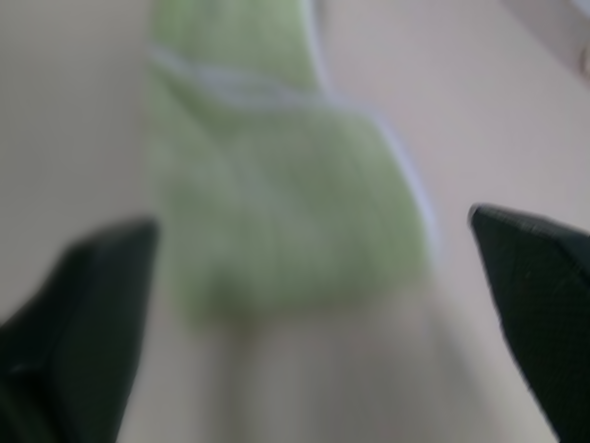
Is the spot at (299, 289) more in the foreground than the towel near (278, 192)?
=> Yes
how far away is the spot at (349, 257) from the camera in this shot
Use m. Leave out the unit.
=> 0.200
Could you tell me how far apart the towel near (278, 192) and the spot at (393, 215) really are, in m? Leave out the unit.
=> 0.059
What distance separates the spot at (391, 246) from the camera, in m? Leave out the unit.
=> 0.211
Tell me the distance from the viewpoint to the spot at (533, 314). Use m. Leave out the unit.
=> 0.082
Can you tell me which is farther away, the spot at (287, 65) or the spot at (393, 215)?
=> spot at (287, 65)
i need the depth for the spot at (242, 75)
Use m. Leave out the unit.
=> 0.268
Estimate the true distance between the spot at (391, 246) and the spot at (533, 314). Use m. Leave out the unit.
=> 0.128
